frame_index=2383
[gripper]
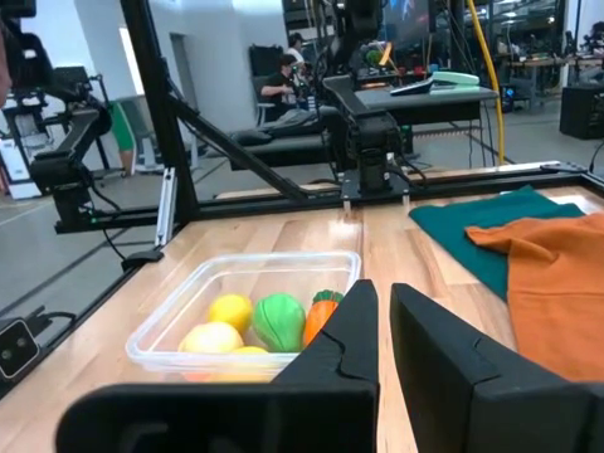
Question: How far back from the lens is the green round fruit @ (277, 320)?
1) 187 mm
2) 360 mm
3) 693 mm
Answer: 2) 360 mm

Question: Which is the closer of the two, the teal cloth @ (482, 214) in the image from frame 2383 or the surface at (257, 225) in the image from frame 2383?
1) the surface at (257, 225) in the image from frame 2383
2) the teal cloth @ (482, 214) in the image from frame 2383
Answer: 2) the teal cloth @ (482, 214) in the image from frame 2383

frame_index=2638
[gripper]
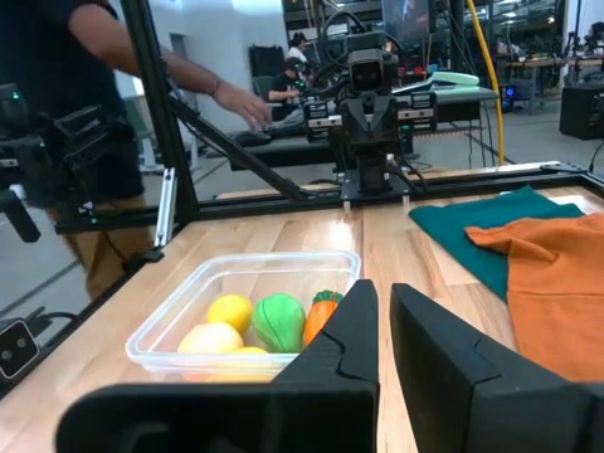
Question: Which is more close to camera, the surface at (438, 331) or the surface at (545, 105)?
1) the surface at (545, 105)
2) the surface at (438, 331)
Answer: 2) the surface at (438, 331)

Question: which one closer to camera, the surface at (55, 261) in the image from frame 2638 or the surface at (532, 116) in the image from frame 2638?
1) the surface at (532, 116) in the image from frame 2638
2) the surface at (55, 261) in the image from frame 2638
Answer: 2) the surface at (55, 261) in the image from frame 2638

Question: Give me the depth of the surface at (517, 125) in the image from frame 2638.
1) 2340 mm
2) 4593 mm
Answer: 2) 4593 mm

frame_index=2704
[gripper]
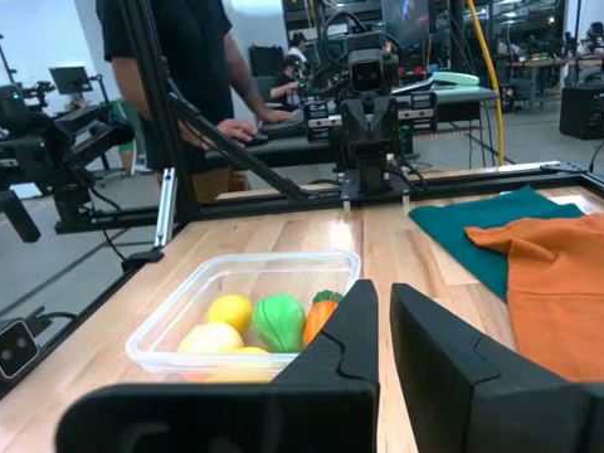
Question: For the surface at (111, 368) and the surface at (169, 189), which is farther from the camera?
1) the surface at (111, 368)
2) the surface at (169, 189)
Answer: 2) the surface at (169, 189)

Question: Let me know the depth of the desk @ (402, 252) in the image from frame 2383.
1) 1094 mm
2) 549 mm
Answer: 2) 549 mm

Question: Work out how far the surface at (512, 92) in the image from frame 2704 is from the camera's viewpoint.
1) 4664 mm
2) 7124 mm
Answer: 1) 4664 mm

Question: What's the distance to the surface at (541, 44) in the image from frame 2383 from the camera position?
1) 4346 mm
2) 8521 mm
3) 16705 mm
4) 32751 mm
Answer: 1) 4346 mm

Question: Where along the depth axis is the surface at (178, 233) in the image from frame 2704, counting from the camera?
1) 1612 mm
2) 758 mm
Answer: 2) 758 mm

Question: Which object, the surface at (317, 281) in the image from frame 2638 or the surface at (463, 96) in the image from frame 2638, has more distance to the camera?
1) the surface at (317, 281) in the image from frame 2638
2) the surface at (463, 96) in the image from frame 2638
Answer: 2) the surface at (463, 96) in the image from frame 2638

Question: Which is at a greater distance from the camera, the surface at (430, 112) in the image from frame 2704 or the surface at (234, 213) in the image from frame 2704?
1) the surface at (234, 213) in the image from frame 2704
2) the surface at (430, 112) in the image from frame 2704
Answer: 1) the surface at (234, 213) in the image from frame 2704

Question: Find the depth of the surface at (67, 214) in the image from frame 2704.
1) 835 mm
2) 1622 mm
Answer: 1) 835 mm

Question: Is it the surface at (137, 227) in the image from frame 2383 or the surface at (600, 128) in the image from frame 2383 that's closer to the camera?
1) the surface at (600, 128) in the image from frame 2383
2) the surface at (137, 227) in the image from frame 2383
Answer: 2) the surface at (137, 227) in the image from frame 2383

